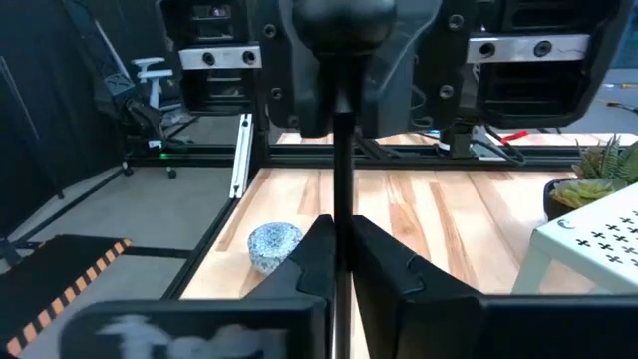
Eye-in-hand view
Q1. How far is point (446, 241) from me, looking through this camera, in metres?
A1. 0.410 metres

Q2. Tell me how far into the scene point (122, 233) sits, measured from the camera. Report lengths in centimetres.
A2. 187.2 centimetres

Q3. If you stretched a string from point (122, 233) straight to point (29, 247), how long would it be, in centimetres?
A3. 49.4 centimetres

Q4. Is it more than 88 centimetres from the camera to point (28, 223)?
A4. yes

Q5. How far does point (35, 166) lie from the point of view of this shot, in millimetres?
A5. 2080 millimetres

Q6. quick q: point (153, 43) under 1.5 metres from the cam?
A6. no

